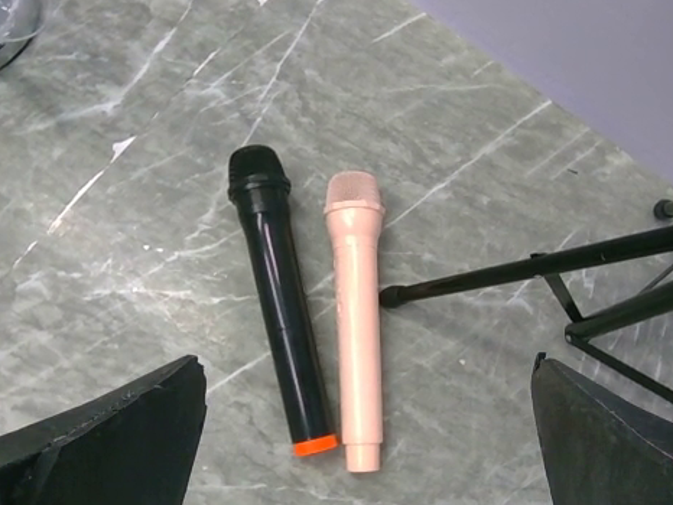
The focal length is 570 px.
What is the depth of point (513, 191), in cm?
52.4
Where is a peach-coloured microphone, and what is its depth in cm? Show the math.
Pixel: (353, 195)
Edge pixels: (354, 172), (354, 471)
Size in the image = 471 - 172 = 299 px
Real size ≈ 23.0 cm
Distance = focal length × real size / size in the image = 570 × 23.0 / 299 = 43.8 cm
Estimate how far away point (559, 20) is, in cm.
48.8
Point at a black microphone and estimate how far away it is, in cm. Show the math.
Pixel: (259, 186)
Edge pixels: (251, 146), (308, 454)
Size in the image = √((308 - 251)² + (454 - 146)²) = 313 px
Real size ≈ 23.9 cm
Distance = focal length × real size / size in the image = 570 × 23.9 / 313 = 43.5 cm
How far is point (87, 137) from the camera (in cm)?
46.7
